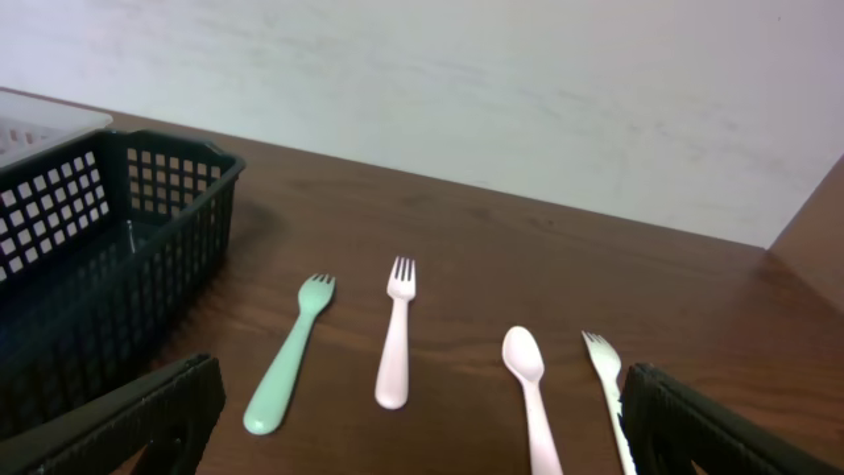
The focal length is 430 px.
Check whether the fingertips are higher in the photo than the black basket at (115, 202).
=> no
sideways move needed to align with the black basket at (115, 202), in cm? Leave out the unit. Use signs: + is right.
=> -26.4
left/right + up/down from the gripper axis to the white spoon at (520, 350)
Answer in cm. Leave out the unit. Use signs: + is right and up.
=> +8.0, -15.2
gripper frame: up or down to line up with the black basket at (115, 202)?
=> down
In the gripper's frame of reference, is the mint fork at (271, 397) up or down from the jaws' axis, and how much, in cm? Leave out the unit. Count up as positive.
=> -12.9
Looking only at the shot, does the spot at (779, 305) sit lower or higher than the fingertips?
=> higher
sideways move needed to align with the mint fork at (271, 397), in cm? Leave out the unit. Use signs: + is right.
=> -9.2
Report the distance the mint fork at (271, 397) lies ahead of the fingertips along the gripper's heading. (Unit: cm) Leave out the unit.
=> 12.5
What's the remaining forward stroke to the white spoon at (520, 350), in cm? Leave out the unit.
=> 19.9
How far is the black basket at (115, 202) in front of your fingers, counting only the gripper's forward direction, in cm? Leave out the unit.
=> 27.2
